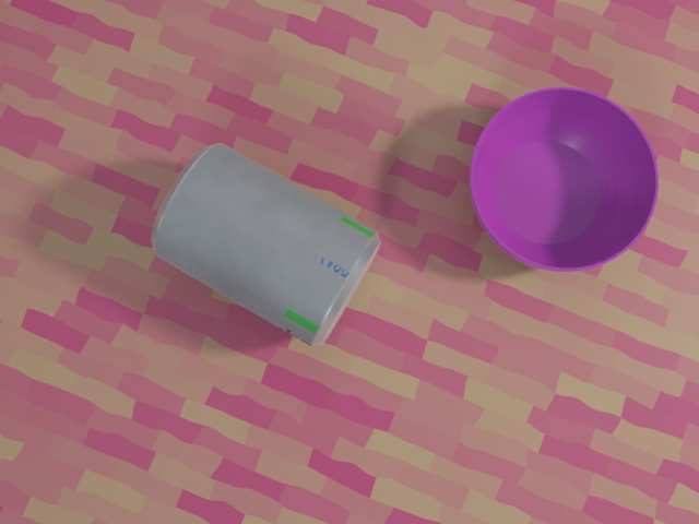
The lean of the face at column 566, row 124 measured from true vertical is 40°.
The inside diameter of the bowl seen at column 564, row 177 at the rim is 0.103 metres.
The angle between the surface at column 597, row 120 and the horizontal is 66°.
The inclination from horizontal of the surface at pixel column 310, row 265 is 2°.
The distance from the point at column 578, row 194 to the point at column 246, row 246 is 0.211 metres.
